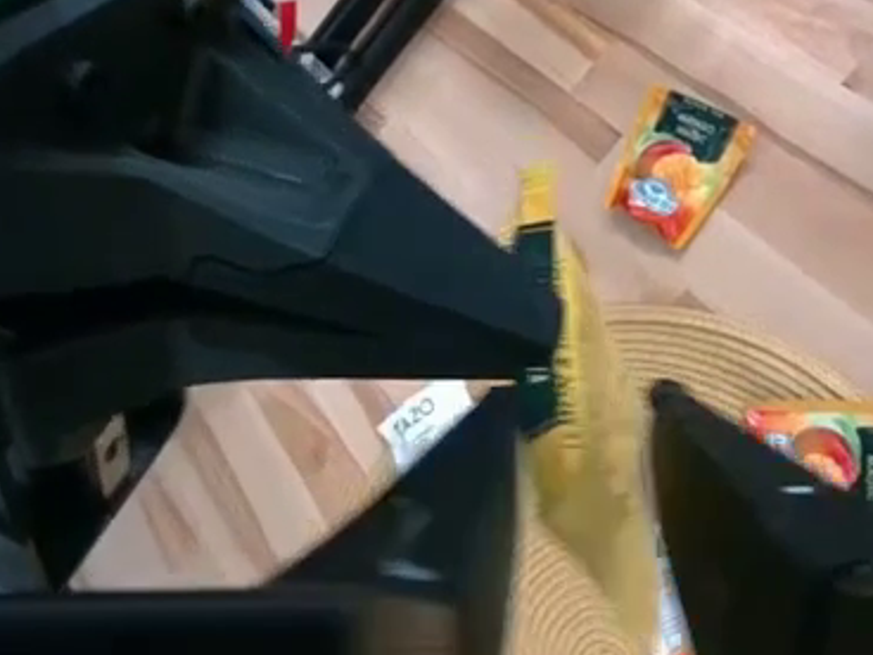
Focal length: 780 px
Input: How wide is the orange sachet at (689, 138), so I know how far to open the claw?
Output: 6.3 cm.
